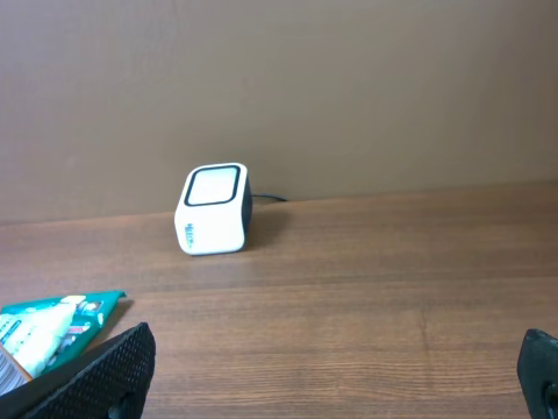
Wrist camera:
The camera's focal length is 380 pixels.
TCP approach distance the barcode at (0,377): 8 centimetres.
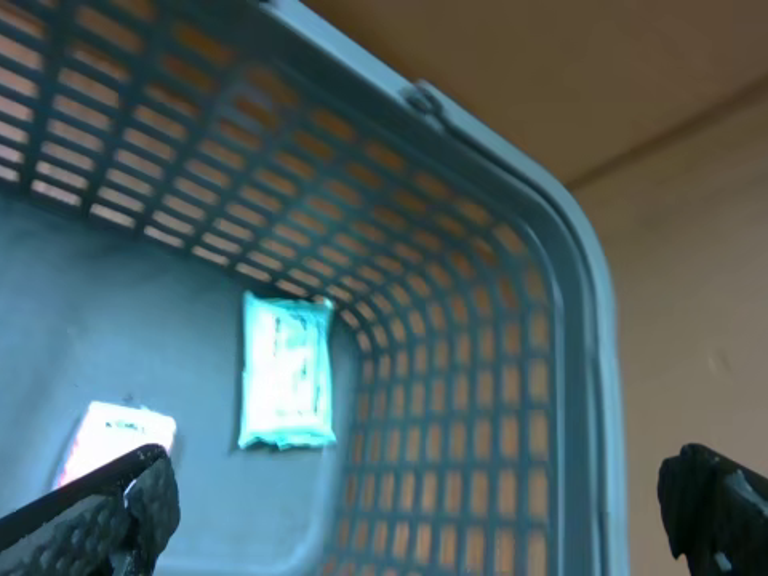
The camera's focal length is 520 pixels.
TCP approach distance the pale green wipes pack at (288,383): 27 centimetres.
